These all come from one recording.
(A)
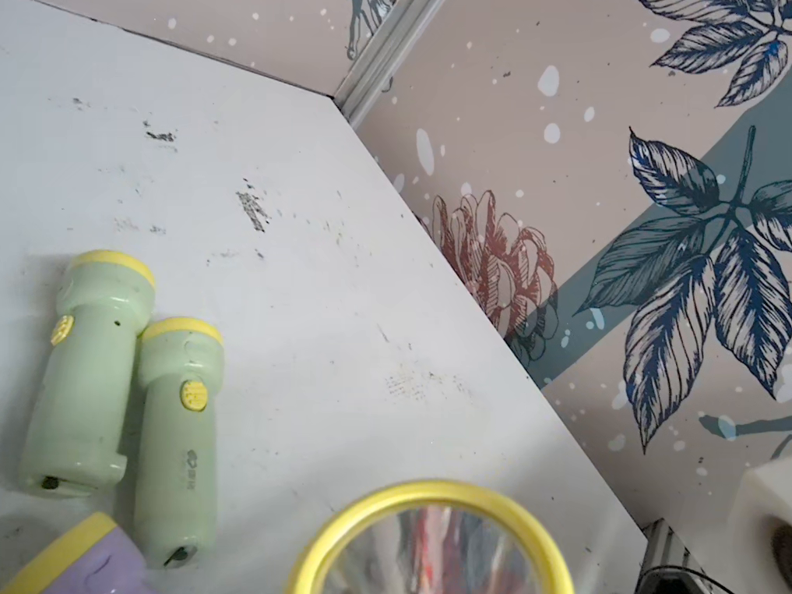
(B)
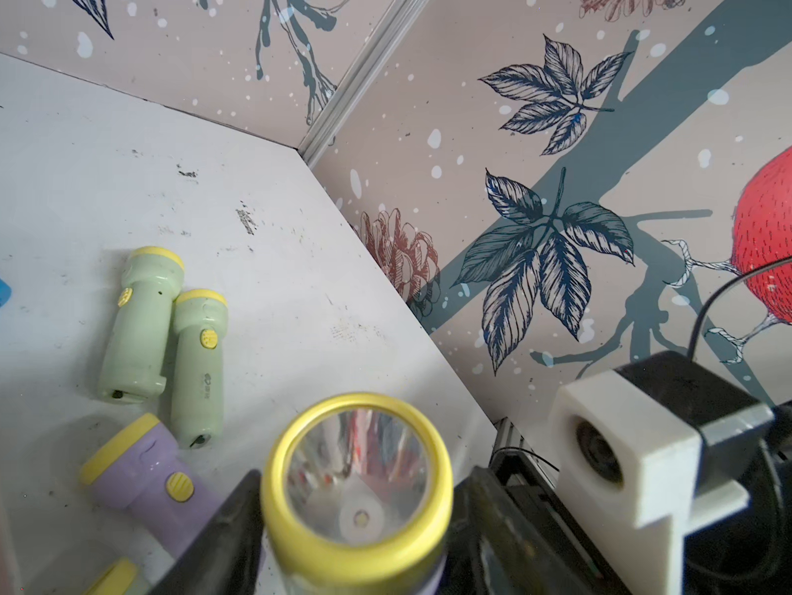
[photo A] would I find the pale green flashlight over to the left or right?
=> left
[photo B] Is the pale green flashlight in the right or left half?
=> left
